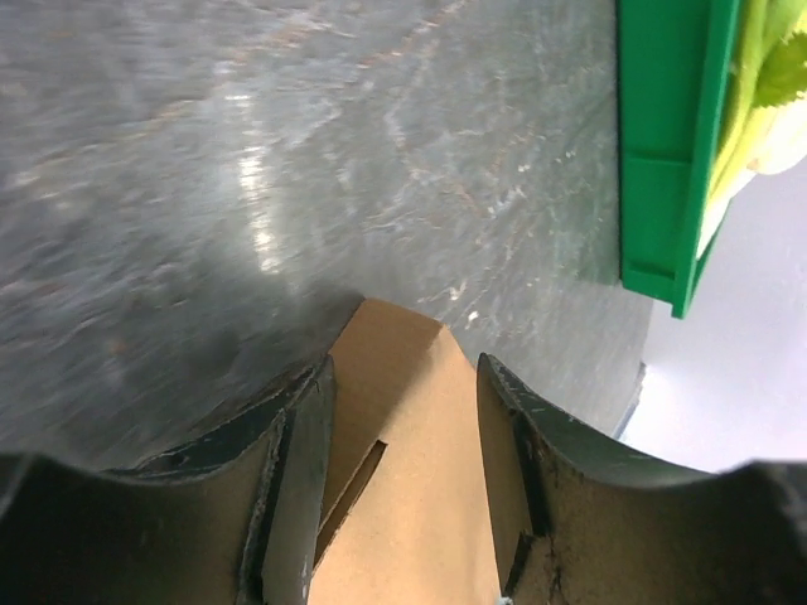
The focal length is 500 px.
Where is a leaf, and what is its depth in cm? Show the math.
Pixel: (783, 74)
Edges: (780, 43), (780, 106)
Size in the image = 106 - 43 = 63 px
Actual size ≈ 3.4 cm
Distance = focal length × actual size / size in the image = 500 × 3.4 / 63 = 27.0 cm
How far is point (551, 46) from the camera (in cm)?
23.0
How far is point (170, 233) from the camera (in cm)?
10.8
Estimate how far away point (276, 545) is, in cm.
8.3
